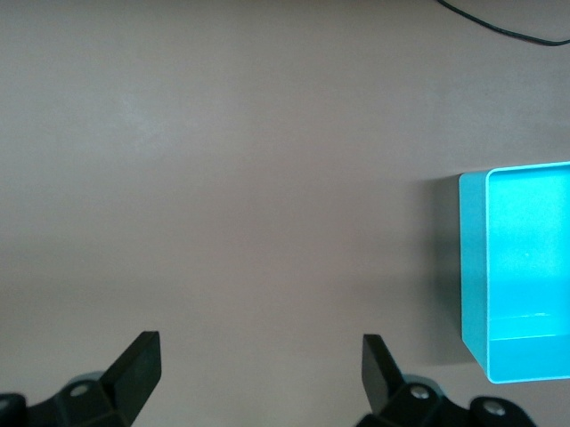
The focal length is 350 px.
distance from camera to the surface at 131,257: 587 millimeters.
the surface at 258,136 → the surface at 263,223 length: 143 millimeters.
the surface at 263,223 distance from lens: 577 millimeters.
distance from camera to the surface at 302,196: 569 millimeters.
